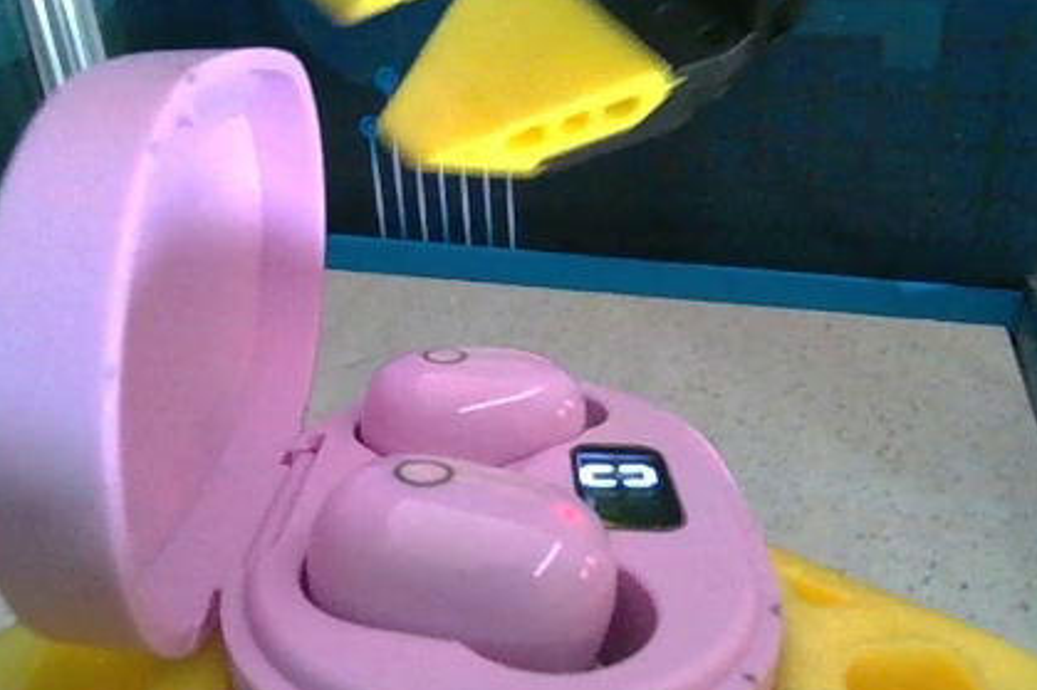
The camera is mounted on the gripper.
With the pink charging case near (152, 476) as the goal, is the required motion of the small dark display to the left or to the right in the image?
Left
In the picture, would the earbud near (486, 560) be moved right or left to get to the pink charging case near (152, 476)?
Left
